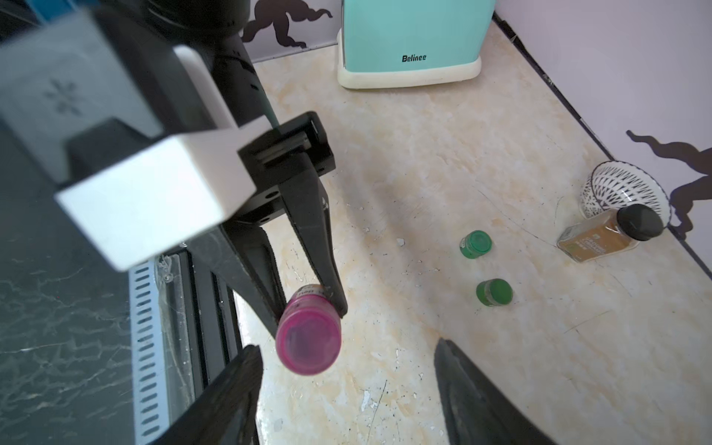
**Figure out whether the green jar at (475, 244) lies left or right of the hand.**
Right

**How far does the hand need to go straight ahead to be even with the lid at (639, 220)?**
Approx. 21.3 centimetres

**right of the claw: the magenta paint jar at (310, 322)?**
No

**What is the depth gap between the gripper fingertips and the green jar at (475, 244), along the approach direction only?**
Approx. 24.4 centimetres

**How far to the left or right of where the gripper is pointing is the lid at (639, 220)?**
Right 35.9 centimetres

**How deep is the magenta paint jar at (310, 322) relative to the fingertips, in the gripper's pointing direction?**
Approx. 2.7 centimetres

